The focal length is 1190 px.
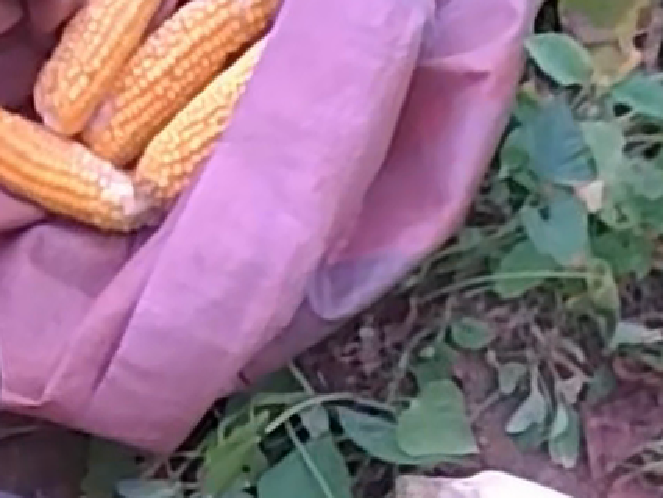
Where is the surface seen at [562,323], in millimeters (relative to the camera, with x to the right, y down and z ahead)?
(146, 50, 801)

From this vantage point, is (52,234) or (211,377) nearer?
(211,377)

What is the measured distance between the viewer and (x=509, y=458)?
77.7 centimetres

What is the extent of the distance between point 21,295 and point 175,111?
17.6 cm

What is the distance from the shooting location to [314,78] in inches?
27.51

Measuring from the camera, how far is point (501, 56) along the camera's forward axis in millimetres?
761

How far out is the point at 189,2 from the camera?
0.807 meters

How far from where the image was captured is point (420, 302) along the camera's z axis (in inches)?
30.97

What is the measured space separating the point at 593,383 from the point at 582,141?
0.167 metres

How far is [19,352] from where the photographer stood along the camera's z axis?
670mm

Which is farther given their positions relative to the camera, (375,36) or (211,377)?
(375,36)

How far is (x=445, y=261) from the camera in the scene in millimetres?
772

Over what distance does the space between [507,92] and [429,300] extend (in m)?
0.136

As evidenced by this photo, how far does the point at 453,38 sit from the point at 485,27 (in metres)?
0.023

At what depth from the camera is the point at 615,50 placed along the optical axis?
0.891m

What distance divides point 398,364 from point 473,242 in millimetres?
88

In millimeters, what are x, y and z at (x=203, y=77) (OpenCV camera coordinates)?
(-86, -112, 798)

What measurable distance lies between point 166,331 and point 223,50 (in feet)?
0.797

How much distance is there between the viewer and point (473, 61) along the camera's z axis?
765 millimetres

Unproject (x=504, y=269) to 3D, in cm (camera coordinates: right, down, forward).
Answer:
(10.6, 1.5, 77.7)
